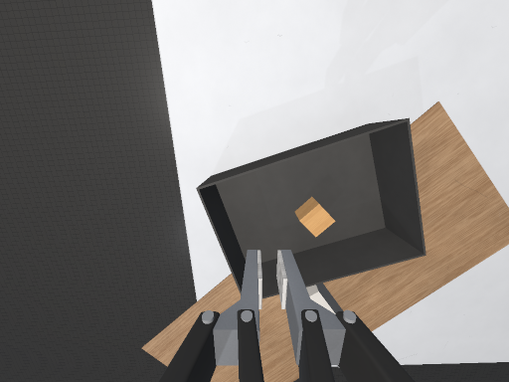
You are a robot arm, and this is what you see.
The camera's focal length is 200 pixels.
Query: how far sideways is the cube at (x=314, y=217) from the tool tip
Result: right by 2.4 inches
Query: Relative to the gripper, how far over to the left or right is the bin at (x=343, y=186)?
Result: right by 4.0 inches
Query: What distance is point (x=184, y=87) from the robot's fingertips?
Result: 8.2 inches
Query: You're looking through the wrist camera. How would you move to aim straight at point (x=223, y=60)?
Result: left by 1.7 inches; up by 6.0 inches
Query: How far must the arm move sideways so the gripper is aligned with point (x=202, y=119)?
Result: left by 2.7 inches
